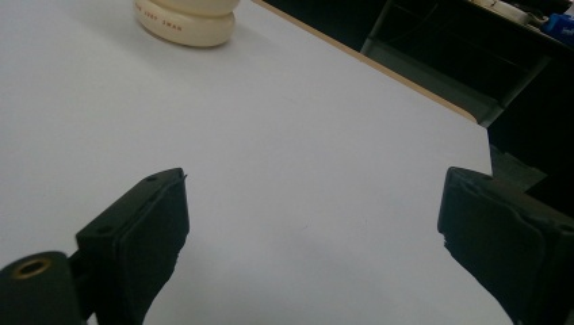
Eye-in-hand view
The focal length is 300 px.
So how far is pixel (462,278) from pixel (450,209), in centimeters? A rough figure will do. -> around 14 centimeters
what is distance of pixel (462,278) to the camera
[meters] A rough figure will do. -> around 0.20 meters
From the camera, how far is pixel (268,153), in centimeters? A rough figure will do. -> around 23 centimeters
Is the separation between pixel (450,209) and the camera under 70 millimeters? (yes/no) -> no
